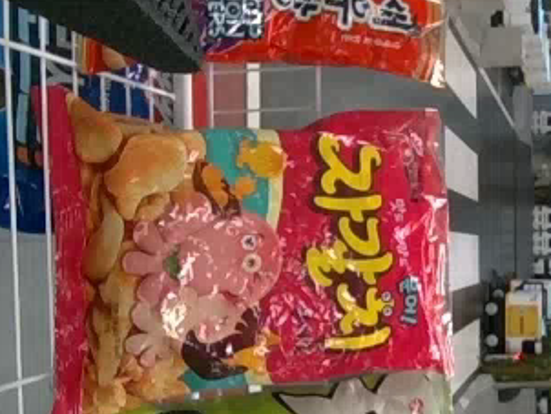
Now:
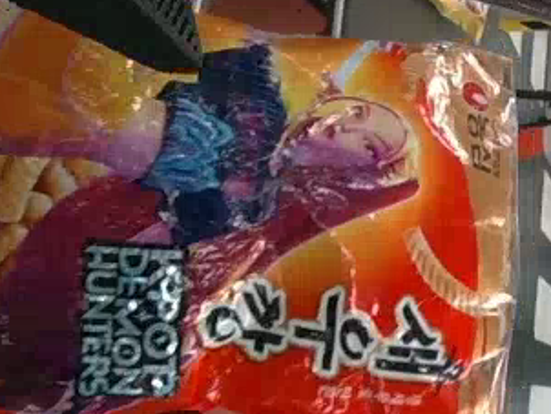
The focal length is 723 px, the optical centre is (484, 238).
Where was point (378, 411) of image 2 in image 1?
[376, 51]
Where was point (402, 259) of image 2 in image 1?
out of view
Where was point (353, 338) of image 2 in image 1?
[359, 4]
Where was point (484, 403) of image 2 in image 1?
[435, 53]
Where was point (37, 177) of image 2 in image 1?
out of view
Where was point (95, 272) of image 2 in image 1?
out of view
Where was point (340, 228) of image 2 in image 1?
out of view
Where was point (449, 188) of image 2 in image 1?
out of view
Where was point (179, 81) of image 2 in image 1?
out of view
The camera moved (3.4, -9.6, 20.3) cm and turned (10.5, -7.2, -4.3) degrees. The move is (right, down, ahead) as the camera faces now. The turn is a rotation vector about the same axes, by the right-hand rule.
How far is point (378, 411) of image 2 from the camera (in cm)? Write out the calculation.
Same point in image 1: (376, 51)
Lens distortion: small
Without the rotation = (376, 51) rotated by (-10.5, 7.2, 4.3) degrees = (479, 185)
Disparity in y = 185 − 411 = -226 px
Pixels from centre = 185 − 238 = -53 px
Depth = (focal length × move down − pixels from centre × move ahead) / disparity = (723 × (-9.6) − (-53) × 20.3) / (-226) = (-6940.8 − (-1075.9)) / (-226) = -5864.9 / (-226) = 26.0 cm
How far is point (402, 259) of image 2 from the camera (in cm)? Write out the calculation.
Same point in image 1: out of view, so can't triangulate
Depth ≈ 25.8 cm
